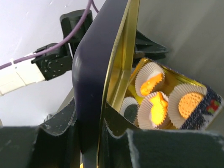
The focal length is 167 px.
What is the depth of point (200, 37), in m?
0.33
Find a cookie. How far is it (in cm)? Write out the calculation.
Position in the image: (189, 102)
Edge pixels: (179, 113), (196, 92)
Apparent size = √((196 - 179)² + (113 - 92)²) = 27 px
Actual size ≈ 4.5 cm
Depth = focal length · actual size / apparent size = 167 · 4.5 / 27 = 27.8 cm
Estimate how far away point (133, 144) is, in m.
0.03
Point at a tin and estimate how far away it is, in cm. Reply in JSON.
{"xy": [206, 111], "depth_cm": 24.5}
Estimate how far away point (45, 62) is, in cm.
35.1
